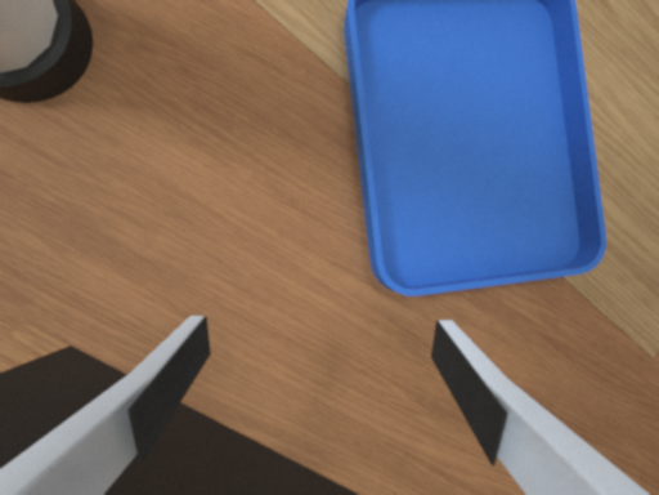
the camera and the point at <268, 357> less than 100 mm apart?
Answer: no
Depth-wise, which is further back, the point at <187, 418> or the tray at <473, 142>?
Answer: point at <187, 418>
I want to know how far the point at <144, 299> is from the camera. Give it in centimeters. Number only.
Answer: 19.4
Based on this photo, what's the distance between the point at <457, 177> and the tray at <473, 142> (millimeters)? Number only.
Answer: 31
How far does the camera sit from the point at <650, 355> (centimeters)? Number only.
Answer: 23.1
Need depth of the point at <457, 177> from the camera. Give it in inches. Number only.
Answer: 8.5
